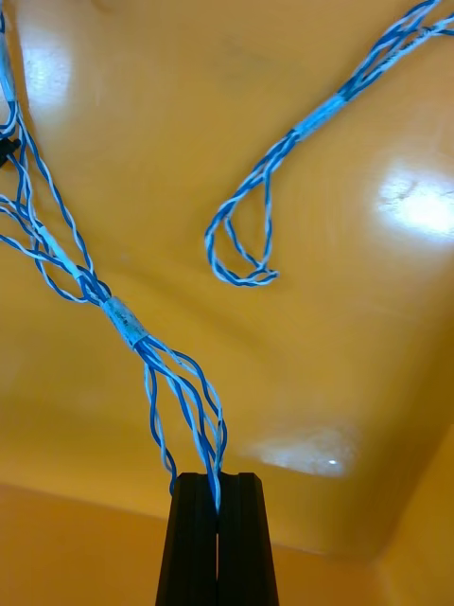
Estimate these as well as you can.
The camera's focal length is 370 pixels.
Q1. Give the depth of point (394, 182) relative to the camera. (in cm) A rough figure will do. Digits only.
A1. 14

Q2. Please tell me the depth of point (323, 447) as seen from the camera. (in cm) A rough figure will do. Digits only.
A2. 17

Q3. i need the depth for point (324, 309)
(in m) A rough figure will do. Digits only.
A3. 0.15

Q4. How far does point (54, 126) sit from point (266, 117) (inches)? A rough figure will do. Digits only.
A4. 3

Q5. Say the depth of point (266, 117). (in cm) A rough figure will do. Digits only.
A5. 13

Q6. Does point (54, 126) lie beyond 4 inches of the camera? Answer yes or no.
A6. yes

